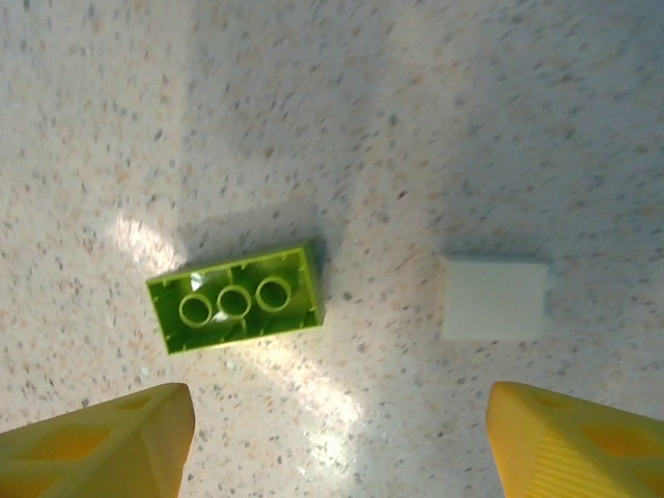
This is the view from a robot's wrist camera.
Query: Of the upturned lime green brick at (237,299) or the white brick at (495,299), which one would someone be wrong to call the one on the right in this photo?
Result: The upturned lime green brick.
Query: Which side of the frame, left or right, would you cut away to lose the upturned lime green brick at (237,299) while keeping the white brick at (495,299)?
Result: Left.
